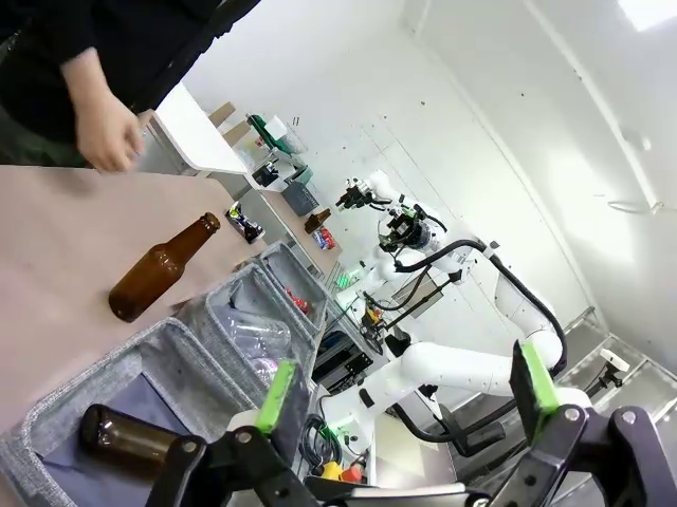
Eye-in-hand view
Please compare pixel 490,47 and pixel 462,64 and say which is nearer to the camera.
pixel 490,47
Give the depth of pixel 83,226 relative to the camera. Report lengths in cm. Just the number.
48
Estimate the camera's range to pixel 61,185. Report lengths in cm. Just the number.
48
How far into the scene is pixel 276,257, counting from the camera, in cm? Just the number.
109
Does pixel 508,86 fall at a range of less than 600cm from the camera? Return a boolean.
true
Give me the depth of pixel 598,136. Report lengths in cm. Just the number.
203
